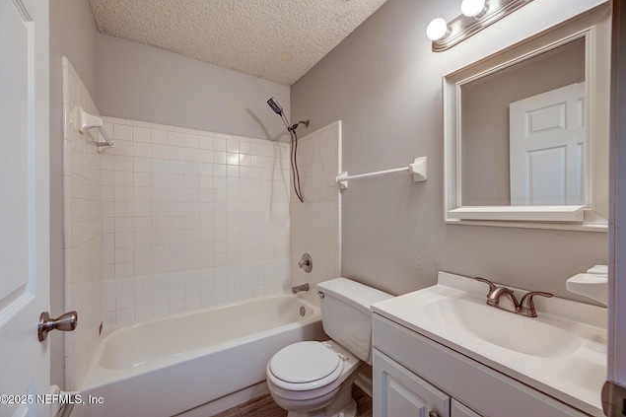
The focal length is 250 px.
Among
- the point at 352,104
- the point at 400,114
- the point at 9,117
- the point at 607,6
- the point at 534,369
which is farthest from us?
the point at 352,104

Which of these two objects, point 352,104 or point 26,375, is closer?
point 26,375

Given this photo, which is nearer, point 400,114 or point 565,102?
point 565,102

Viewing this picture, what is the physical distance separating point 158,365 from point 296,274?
1.26 metres

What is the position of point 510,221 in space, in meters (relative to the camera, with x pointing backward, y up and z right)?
(-0.97, -0.05, 0.77)

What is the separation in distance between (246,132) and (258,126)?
0.13m

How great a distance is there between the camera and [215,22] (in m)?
1.61

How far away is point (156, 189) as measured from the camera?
1.88 m

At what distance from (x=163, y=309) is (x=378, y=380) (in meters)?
1.68

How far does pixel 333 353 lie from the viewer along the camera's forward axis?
141 centimetres

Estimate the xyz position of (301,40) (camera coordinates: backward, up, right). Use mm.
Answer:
(-1795, 1207, -86)

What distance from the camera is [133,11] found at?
152 cm

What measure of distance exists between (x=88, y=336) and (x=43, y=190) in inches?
48.4

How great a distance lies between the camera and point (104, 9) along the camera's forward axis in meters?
1.50

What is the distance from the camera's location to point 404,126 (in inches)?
54.6

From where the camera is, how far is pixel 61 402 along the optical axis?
3.26ft

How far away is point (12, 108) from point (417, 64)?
1.50 meters

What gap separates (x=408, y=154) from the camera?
1367 mm

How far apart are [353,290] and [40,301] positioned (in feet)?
4.29

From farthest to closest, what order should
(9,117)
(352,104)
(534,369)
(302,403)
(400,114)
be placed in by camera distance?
1. (352,104)
2. (400,114)
3. (302,403)
4. (534,369)
5. (9,117)

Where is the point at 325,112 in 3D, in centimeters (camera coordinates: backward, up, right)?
(-199, 76, 10)

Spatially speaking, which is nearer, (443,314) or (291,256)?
(443,314)

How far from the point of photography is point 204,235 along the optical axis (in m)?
2.06
